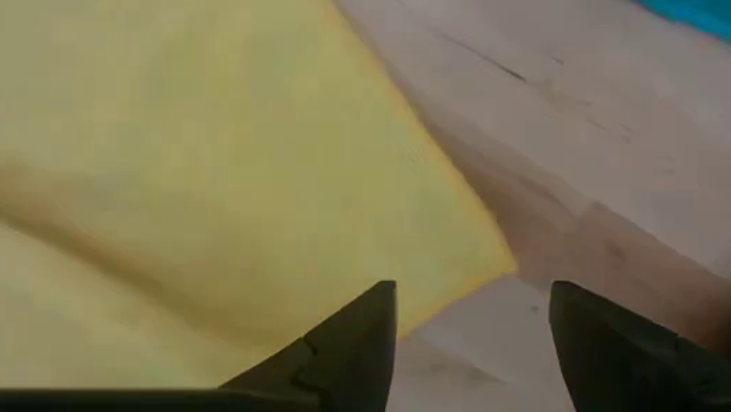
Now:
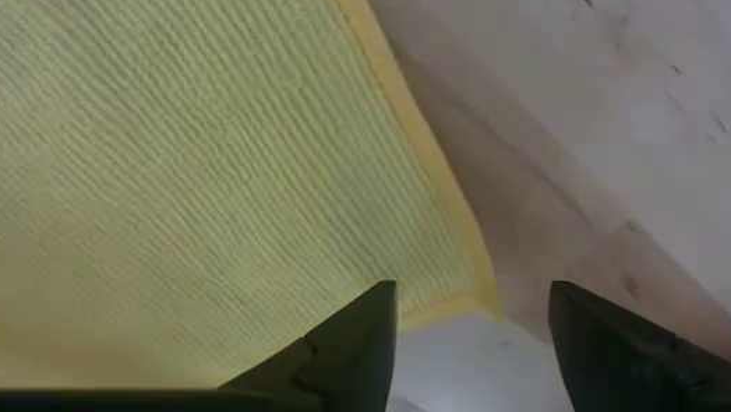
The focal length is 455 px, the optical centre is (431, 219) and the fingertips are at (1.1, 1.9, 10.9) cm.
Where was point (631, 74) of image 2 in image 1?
[563, 112]
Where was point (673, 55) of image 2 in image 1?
[586, 97]
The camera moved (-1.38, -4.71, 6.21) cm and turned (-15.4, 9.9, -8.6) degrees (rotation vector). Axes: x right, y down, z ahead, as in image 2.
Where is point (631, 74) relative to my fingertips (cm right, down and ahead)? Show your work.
In image 1: (563, 112)
Lens distortion: small
Corrected for the turn = (563, 112) rotated by (15.4, -9.9, 8.6) degrees = (514, -4)
Disparity in x = 514 - 631 = -117 px
Pixels from centre = 514 - 431 = 83 px
Depth = (focal length * move right - pixels from centre * move ahead) / disparity = (455 * (-1.38) - 83 * 6.21) / (-117) = (-627.9 - 515.43) / (-117) = -1143.33 / (-117) = 9.8 cm
Right of the camera = (x - centre x) * depth / focal length = (631 - 431) * 9.8 / 455 = 4.3 cm
Down from the camera = (y - centre y) * depth / focal length = (74 - 219) * 9.8 / 455 = -3.1 cm
Offset = (right, down, depth) - fingertips = (4.3, -3.1, 9.8) - (1.1, 1.9, 10.9) = (3.2, -5.0, -1.1) cm
Between the fingers? no
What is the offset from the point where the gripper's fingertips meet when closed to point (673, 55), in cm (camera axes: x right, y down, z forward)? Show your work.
In image 1: (586, 97)
Lens distortion: small
Corrected for the turn = (586, 97) rotated by (15.4, -9.9, 8.6) degrees = (541, -16)
Disparity in x = 541 - 673 = -132 px
Pixels from centre = 541 - 431 = 110 px
Depth = (focal length * move right - pixels from centre * move ahead) / disparity = (455 * (-1.38) - 110 * 6.21) / (-132) = (-627.9 - 683.1) / (-132) = -1311 / (-132) = 9.9 cm
Right of the camera = (x - centre x) * depth / focal length = (673 - 431) * 9.9 / 455 = 5.3 cm
Down from the camera = (y - centre y) * depth / focal length = (55 - 219) * 9.9 / 455 = -3.6 cm
Offset = (right, down, depth) - fingertips = (5.3, -3.6, 9.9) - (1.1, 1.9, 10.9) = (4.2, -5.5, -1.0) cm
Between the fingers? no
